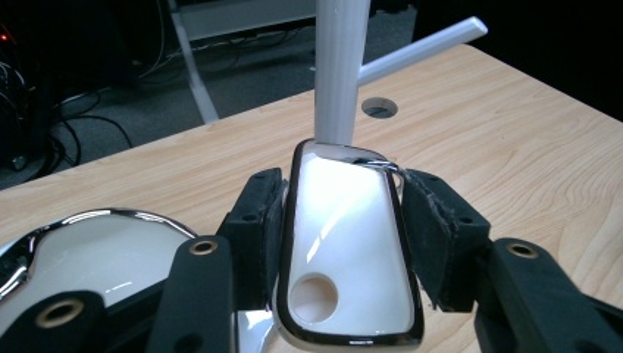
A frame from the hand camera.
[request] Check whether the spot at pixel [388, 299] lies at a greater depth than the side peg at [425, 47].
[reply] No.
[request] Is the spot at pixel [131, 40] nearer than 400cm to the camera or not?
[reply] Yes.
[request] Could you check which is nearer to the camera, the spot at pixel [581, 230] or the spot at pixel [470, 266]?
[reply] spot at pixel [470, 266]
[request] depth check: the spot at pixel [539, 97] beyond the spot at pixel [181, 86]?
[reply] No.
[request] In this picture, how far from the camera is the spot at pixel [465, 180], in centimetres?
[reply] 34.8
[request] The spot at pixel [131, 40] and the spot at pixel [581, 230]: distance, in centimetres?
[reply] 194.2
